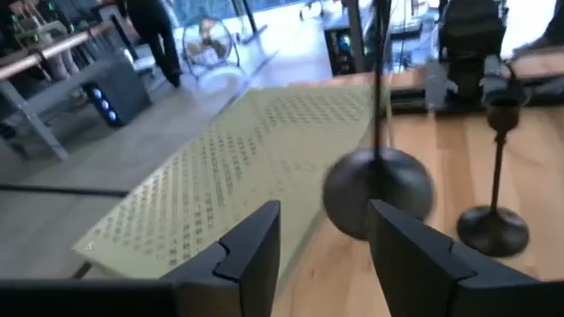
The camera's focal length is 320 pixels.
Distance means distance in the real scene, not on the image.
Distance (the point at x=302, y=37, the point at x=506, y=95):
3.898 meters
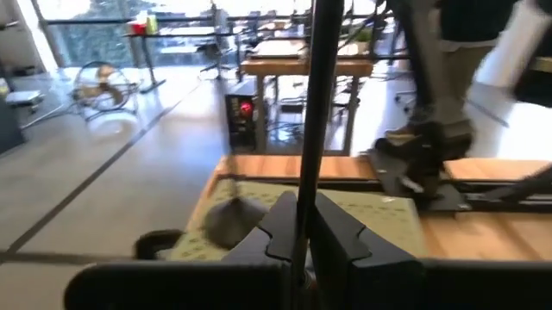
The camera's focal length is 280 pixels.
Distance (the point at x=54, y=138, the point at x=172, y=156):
1.408 meters
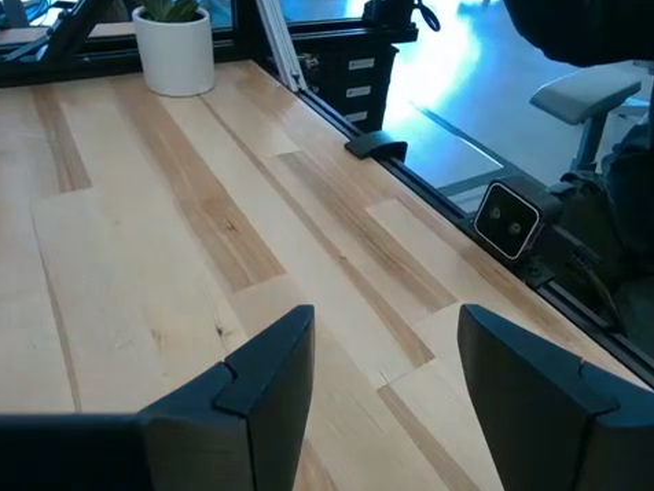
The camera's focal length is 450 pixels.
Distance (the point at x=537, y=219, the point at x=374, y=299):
0.122 meters
